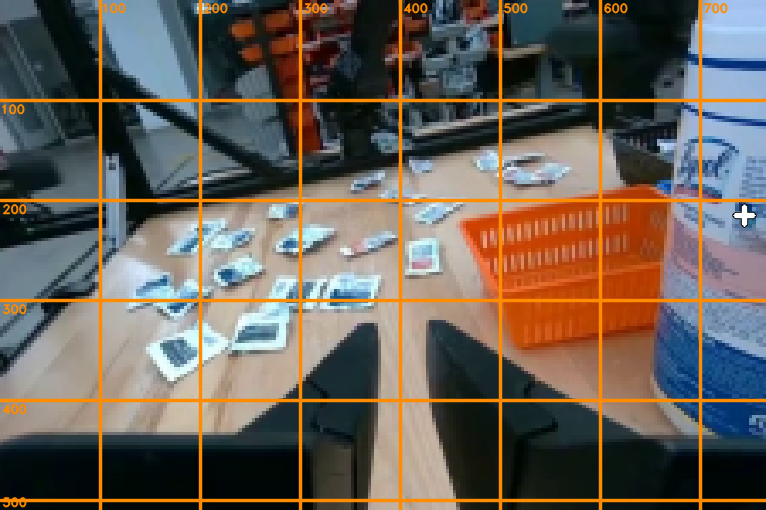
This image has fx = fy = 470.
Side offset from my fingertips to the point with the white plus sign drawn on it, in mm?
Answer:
Right by 131 millimetres.
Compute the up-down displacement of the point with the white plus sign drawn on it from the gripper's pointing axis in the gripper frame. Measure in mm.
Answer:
Up by 12 millimetres.
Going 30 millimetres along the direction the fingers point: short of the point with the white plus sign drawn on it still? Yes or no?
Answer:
Yes.
